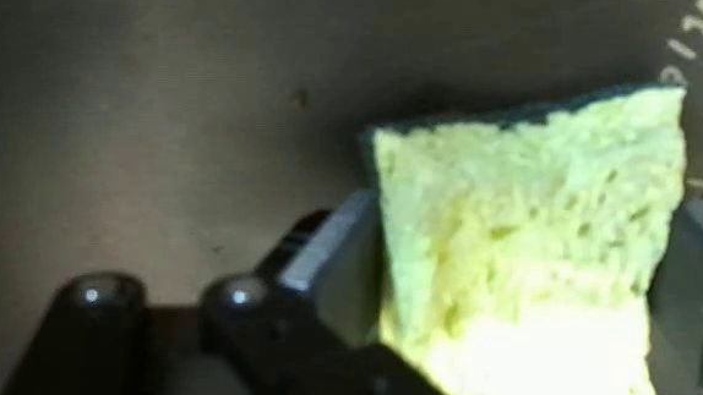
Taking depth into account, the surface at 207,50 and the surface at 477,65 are 4.5 cm apart.
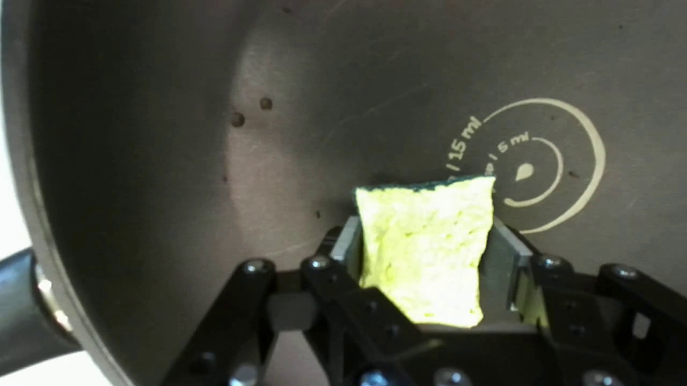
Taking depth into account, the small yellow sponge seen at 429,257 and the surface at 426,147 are 4.3 cm apart.
